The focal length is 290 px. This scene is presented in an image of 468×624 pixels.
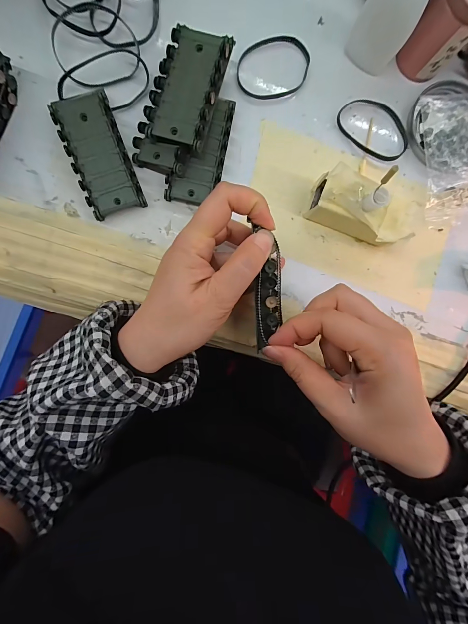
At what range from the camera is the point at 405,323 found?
0.882 ft

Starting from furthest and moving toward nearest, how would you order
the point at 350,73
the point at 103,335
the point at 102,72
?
the point at 350,73
the point at 102,72
the point at 103,335

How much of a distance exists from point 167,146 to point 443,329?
0.299m

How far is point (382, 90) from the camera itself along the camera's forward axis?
0.859 ft

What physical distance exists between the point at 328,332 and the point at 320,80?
0.771ft

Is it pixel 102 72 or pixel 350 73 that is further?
pixel 350 73

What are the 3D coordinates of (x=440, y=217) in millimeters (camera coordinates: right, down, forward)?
(195, -89, 269)

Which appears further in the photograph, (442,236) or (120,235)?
(442,236)

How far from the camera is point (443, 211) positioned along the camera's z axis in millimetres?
268

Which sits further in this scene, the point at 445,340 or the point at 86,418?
the point at 445,340

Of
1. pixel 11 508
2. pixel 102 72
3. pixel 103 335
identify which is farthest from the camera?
pixel 102 72

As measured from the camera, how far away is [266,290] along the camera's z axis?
0.667 ft

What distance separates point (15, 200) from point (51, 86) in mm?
97

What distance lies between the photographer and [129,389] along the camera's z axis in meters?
0.166

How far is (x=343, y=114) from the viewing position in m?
0.261

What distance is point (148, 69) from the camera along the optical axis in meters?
0.232

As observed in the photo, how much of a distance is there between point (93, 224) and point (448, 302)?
0.332 meters

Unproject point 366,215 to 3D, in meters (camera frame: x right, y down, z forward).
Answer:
(0.106, -0.077, 0.228)

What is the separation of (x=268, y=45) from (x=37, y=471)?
15.26 inches

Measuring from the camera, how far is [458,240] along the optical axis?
10.80 inches

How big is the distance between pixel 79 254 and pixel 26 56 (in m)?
0.166

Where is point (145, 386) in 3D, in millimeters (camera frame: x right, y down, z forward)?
(-54, 45, 174)

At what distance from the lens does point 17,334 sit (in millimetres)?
438
